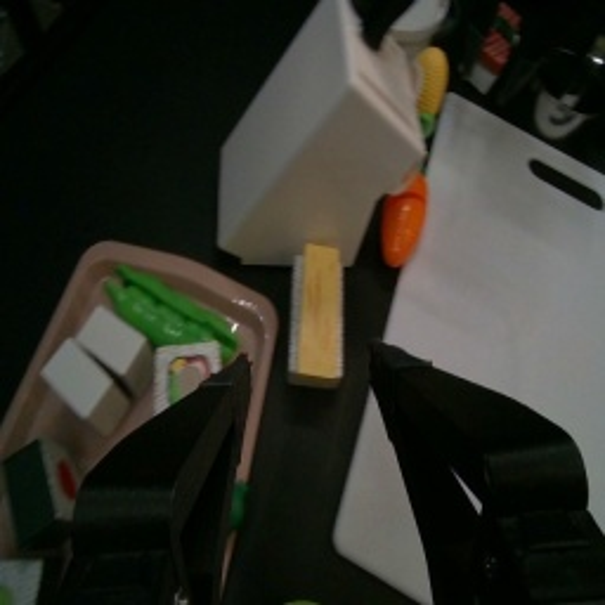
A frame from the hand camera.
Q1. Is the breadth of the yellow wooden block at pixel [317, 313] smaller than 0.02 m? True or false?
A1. False

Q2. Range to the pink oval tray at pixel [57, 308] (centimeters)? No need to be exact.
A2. The camera is 25 cm from the pink oval tray at pixel [57, 308].

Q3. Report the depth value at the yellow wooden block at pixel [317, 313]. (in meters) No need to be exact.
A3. The depth is 0.26 m.

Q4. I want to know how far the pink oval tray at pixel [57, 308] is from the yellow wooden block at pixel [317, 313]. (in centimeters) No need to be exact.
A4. Best guess: 18 cm.

